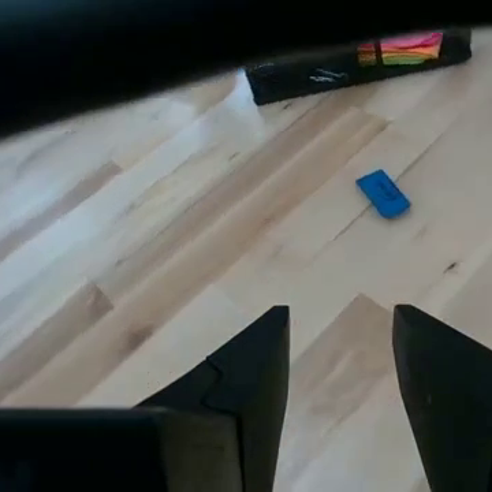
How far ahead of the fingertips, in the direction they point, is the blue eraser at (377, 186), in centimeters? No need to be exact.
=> 22 centimeters
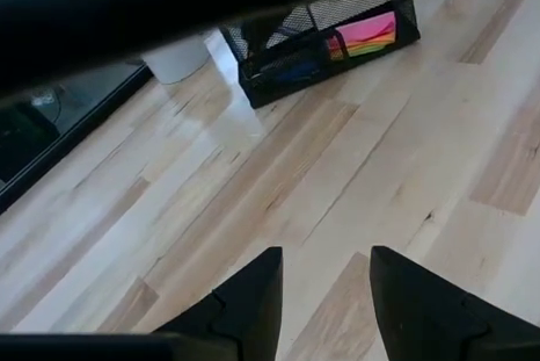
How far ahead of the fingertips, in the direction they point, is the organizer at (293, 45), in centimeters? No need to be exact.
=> 37 centimeters
